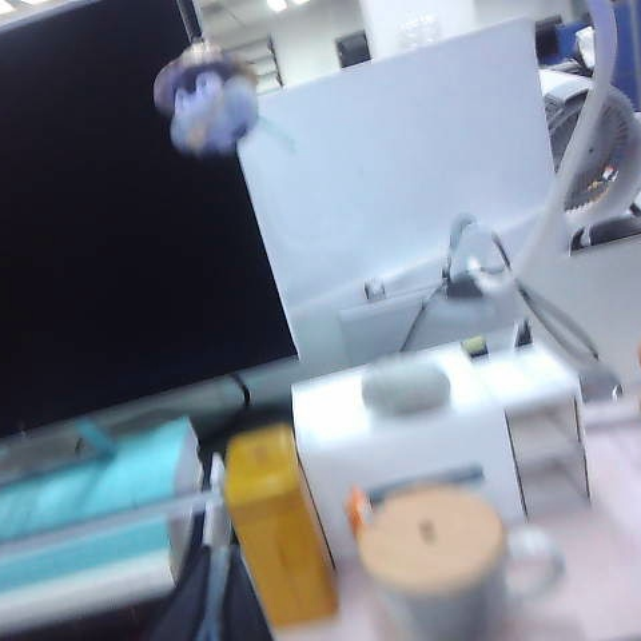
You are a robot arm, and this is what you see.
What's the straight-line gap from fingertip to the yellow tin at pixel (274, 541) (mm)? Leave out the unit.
395
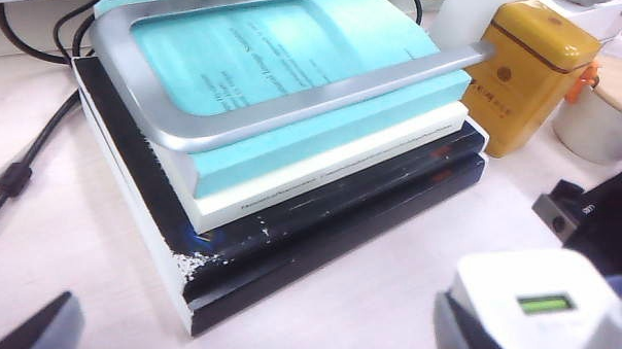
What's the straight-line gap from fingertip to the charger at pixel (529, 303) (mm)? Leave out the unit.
58
